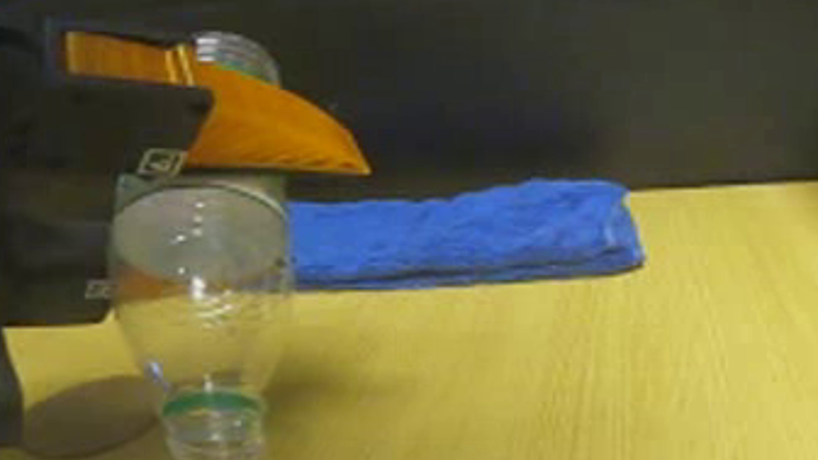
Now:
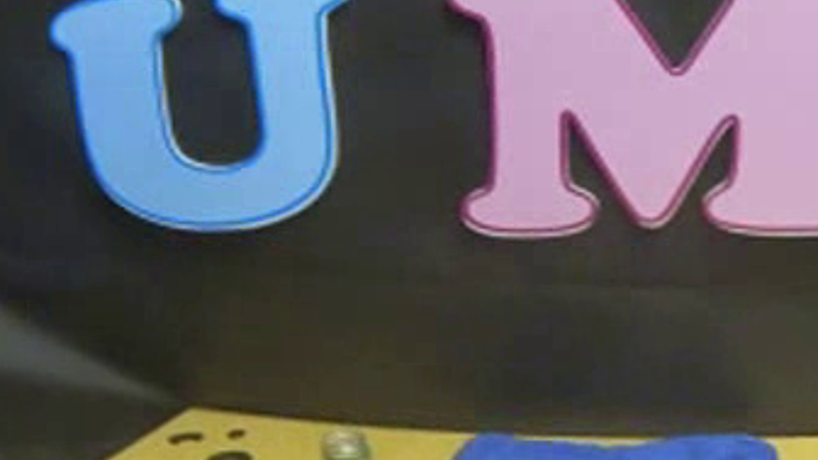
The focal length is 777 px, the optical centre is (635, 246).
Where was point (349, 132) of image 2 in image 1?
out of view
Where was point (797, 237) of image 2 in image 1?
out of view
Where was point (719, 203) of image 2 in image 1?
out of view
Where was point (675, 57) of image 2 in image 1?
out of view
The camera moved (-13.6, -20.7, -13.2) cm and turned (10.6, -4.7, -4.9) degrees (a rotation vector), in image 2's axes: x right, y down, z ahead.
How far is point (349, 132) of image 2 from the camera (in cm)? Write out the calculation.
In image 1: out of view, so can't triangulate
Estimated depth: about 73.1 cm
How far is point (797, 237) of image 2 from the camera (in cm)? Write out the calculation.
In image 1: out of view, so can't triangulate
Estimated depth: about 76.2 cm
